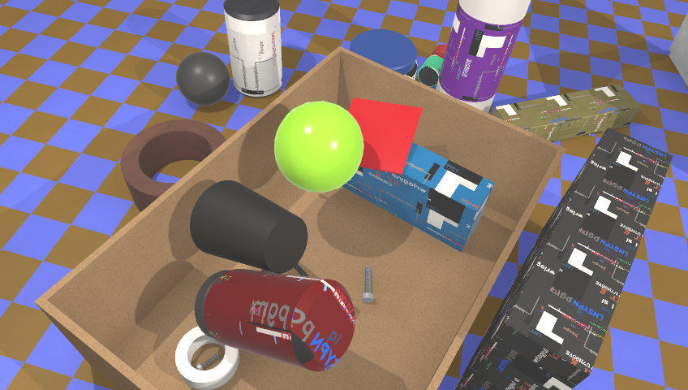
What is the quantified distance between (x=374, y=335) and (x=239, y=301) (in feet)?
0.500

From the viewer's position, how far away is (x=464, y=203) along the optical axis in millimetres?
469

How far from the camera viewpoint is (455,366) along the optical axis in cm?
46.5

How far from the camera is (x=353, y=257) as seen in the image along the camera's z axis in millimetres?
528

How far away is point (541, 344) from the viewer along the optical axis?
315mm

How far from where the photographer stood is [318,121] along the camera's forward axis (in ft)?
1.412

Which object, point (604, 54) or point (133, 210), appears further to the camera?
point (604, 54)

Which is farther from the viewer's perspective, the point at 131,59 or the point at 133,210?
the point at 131,59

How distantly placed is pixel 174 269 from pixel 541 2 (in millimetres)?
757

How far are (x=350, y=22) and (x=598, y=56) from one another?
1.277ft

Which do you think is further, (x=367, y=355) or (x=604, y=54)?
(x=604, y=54)

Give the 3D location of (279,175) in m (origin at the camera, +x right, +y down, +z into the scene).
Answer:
(-0.073, -0.022, 0.574)

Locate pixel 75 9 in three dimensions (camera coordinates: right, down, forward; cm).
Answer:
(-41.2, -28.4, 77.7)

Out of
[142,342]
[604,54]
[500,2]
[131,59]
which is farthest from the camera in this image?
[604,54]

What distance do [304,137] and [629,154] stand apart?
0.897 feet

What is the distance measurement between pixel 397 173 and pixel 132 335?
28.5 centimetres

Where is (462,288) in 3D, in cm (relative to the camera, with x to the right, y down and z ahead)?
(12.0, 9.4, 51.3)

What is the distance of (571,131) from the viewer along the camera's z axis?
0.653 meters

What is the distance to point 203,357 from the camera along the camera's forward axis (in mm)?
452

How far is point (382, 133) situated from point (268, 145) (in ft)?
0.384

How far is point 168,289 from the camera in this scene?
48.5 cm

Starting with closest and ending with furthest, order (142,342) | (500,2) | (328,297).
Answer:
(328,297)
(142,342)
(500,2)

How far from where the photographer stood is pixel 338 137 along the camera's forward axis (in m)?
0.432
